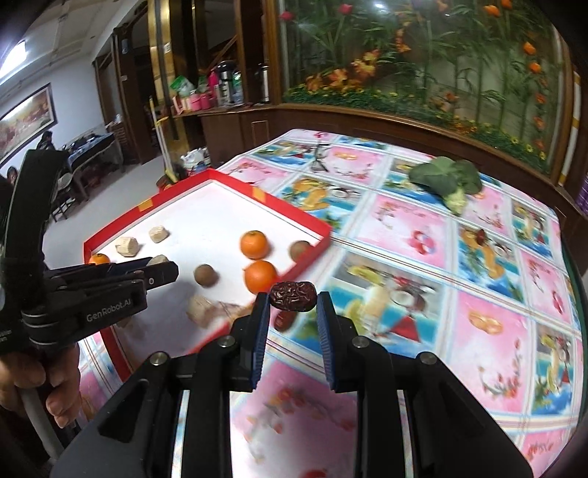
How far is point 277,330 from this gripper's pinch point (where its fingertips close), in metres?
0.06

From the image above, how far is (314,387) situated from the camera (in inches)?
5.75

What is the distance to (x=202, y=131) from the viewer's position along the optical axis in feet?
5.74

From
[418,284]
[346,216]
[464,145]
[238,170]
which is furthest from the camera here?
[464,145]

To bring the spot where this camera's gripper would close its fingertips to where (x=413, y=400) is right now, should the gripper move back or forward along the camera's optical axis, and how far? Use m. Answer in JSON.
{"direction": "back", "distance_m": 0.079}

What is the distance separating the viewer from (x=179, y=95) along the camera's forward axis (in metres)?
1.39

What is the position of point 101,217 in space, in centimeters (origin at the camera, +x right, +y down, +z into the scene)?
(-203.9, -27.4, 178.5)

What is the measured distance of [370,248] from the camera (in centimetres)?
25.2

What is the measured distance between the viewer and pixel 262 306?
0.332ft

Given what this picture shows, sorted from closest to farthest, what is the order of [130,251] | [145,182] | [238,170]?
1. [130,251]
2. [238,170]
3. [145,182]

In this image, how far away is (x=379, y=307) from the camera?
0.637 ft

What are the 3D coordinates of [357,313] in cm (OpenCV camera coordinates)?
(6.0, 6.4, 19.2)

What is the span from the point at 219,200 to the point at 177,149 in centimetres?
199.6

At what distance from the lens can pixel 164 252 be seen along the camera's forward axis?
0.814ft

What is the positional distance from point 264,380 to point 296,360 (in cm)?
3.0

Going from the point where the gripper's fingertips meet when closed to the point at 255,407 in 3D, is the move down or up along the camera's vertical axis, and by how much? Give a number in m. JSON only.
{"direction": "down", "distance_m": 0.086}

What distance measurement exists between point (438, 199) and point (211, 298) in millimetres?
376

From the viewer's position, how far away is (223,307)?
0.17 meters

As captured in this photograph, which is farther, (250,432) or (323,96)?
(323,96)

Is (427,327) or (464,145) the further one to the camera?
(464,145)

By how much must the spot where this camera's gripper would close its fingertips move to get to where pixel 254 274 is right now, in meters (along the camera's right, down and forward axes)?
(-0.033, -0.009, 0.064)

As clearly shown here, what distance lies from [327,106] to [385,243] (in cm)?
110.5

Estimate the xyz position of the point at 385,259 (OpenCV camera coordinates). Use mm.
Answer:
(105, 18, 238)

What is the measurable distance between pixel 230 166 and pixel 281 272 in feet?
0.95

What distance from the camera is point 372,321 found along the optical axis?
185mm

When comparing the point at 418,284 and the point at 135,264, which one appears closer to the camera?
the point at 135,264
